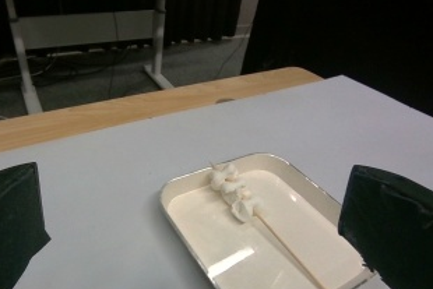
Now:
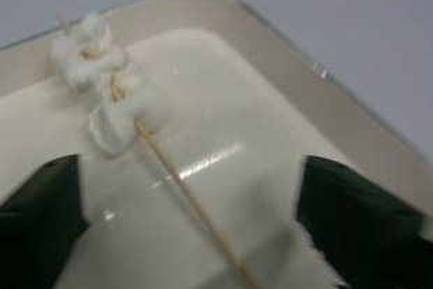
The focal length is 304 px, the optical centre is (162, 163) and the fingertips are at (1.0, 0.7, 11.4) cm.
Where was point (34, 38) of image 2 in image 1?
[199, 170]
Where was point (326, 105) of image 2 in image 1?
[332, 209]
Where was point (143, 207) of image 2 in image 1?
[259, 244]
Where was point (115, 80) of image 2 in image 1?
[242, 191]
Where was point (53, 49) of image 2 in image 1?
[215, 176]
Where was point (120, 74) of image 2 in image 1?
[243, 189]
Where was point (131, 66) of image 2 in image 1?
[247, 186]
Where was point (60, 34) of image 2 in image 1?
[212, 169]
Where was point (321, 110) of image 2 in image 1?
[330, 212]
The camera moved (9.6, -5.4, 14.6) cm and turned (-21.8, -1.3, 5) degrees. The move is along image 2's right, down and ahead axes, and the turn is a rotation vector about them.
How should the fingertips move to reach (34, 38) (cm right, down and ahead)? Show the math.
In image 1: (199, 170)
Lens distortion: small
With the camera's turn undone = (199, 170) rotated by (21.8, 1.3, -5) degrees = (204, 45)
Disparity in x = 204 - 34 = 170 px
Pixels from centre = 204 - 162 = 42 px
Depth = (focal length * move right - pixels from centre * move ahead) / disparity = (304 * 9.6 - 42 * 14.6) / 170 = (2918.4 - 613.2) / 170 = 2305.2 / 170 = 13.6 cm
Right of the camera = (x - centre x) * depth / focal length = (34 - 162) * 13.6 / 304 = -5.7 cm
Down from the camera = (y - centre y) * depth / focal length = (38 - 163) * 13.6 / 304 = -5.6 cm
Offset = (right, down, depth) - fingertips = (-5.7, -5.6, 13.6) - (1.0, 0.7, 11.4) = (-6.7, -6.3, 2.2) cm
Is that point where the fingertips would close? no
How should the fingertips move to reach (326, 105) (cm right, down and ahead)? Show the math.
In image 1: (332, 209)
Lens distortion: small
With the camera's turn undone = (332, 209) rotated by (21.8, 1.3, -5) degrees = (344, 76)
Disparity in y = 76 - 105 = -29 px
Pixels from centre = 76 - 163 = -87 px
Depth = (focal length * move down - pixels from centre * move ahead) / disparity = (304 * (-5.4) - (-87) * 14.6) / (-29) = (-1641.6 - (-1270.2)) / (-29) = -371.4 / (-29) = 12.8 cm
Right of the camera = (x - centre x) * depth / focal length = (326 - 162) * 12.8 / 304 = 6.9 cm
Down from the camera = (y - centre y) * depth / focal length = (105 - 163) * 12.8 / 304 = -2.4 cm
Offset = (right, down, depth) - fingertips = (6.9, -2.4, 12.8) - (1.0, 0.7, 11.4) = (5.9, -3.1, 1.4) cm
Is that point where the fingertips would close? no
